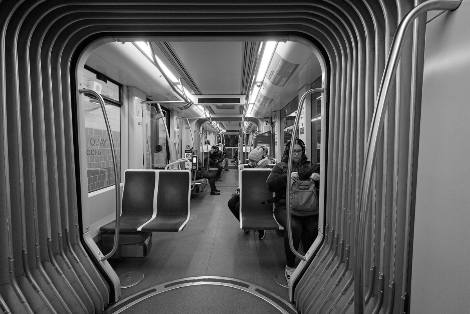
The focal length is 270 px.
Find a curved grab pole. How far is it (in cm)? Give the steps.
Position in the image: (290, 172)
Edge pixels: (293, 252), (307, 91)
Size in pixels = sqrt((307 - 293)^2 + (252 - 91)^2) = 162 px
Real size ≈ 106.7 cm
Depth = focal length * real size / size in pixels = 270 * 106.7 / 162 = 177.8 cm
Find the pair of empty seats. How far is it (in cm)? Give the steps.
Position in the image: (154, 201)
Edge pixels: (99, 229), (190, 184)
Size in pixels = sqrt((190 - 99)^2 + (229 - 184)^2) = 102 px
Real size ≈ 104.5 cm
Depth = focal length * real size / size in pixels = 270 * 104.5 / 102 = 276.6 cm
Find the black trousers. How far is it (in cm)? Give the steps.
Position in the image: (298, 231)
Edge pixels: (285, 205), (294, 266)
Size in pixels = sqrt((294 - 285)^2 + (266 - 205)^2) = 62 px
Real size ≈ 51.9 cm
Depth = focal length * real size / size in pixels = 270 * 51.9 / 62 = 226.0 cm
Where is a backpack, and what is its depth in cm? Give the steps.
Position in the image: (303, 198)
Edge pixels: (301, 179), (305, 215)
Size in pixels = sqrt((305 - 301)^2 + (215 - 179)^2) = 36 px
Real size ≈ 29.0 cm
Depth = focal length * real size / size in pixels = 270 * 29.0 / 36 = 217.5 cm
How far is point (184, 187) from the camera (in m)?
2.767
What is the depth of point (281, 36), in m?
1.792
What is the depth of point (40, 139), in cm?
163.5
